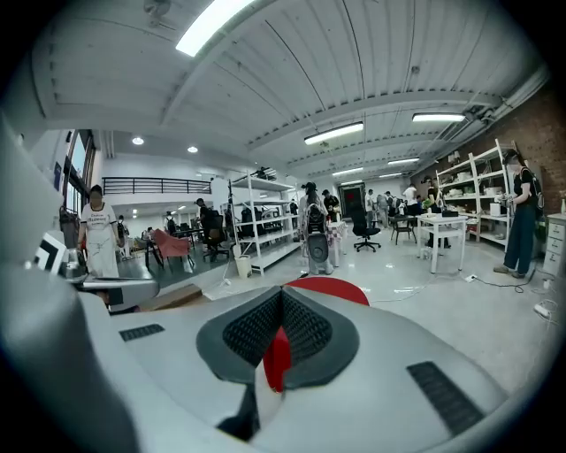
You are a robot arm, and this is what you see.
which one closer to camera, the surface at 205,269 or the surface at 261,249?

surface at 205,269

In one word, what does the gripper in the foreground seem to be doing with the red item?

Gripping

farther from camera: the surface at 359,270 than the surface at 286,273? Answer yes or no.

No

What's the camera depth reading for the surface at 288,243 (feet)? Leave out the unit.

13

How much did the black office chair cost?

Can't tell from the photo.

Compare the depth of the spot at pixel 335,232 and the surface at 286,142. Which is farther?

surface at 286,142

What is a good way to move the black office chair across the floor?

Roll it gently, avoiding cables.

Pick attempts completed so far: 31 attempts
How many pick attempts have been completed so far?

31 attempts have been completed so far.

